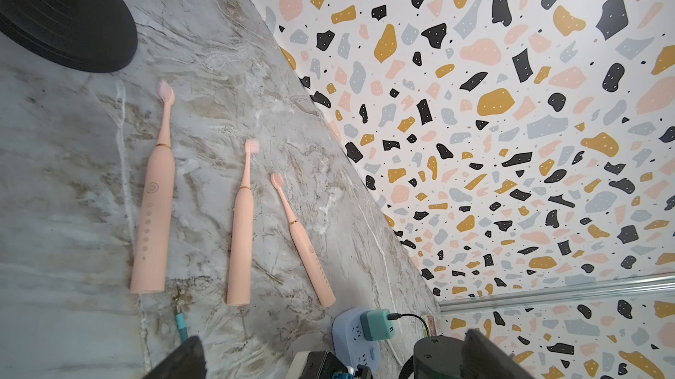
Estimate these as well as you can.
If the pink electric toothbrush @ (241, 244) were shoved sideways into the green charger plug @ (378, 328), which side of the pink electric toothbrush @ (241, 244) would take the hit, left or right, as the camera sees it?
right
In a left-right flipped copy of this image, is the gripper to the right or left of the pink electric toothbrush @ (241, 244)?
left
